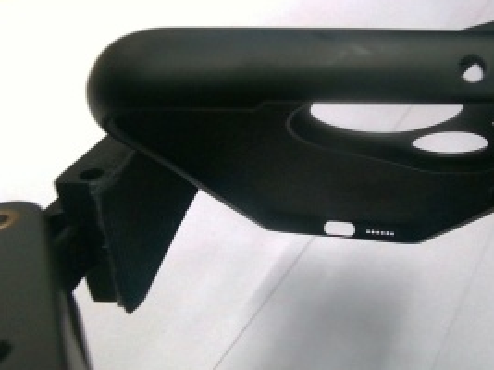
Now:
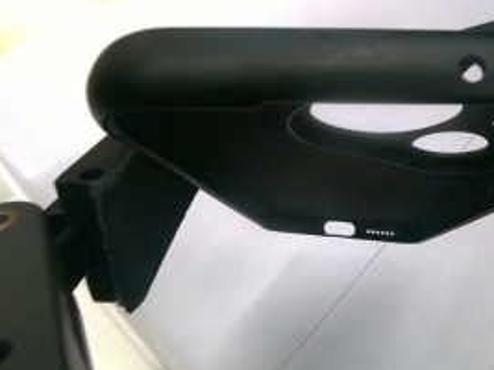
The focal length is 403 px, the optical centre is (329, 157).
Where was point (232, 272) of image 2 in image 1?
hidden
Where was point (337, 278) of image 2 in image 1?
[260, 281]
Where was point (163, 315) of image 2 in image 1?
hidden
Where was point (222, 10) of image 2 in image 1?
[127, 10]
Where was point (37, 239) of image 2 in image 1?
on the gripper
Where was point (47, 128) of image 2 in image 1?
out of view
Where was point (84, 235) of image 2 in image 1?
on the gripper
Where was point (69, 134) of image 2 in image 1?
out of view
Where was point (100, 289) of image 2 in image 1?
on the gripper
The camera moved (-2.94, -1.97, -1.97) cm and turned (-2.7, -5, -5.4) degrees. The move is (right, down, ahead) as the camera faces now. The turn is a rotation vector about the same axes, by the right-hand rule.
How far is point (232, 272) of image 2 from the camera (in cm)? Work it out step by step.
Same point in image 1: hidden, so can't triangulate
Depth by eye ≈ 24.0 cm
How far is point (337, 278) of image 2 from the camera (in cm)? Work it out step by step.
Same point in image 1: (260, 281)
Lens distortion: small
Without the rotation = (260, 281) rotated by (2.7, 5, 5.4) degrees = (286, 254)
Parallax in x = 286 − 337 = -51 px
Pixels from centre = 286 − 329 = -43 px
Depth = (focal length × move right − pixels from centre × move ahead) / parallax = (403 × (-2.94) − (-43) × (-1.97)) / (-51) = (-1184.82 − 84.71) / (-51) = -1269.53 / (-51) = 24.9 cm
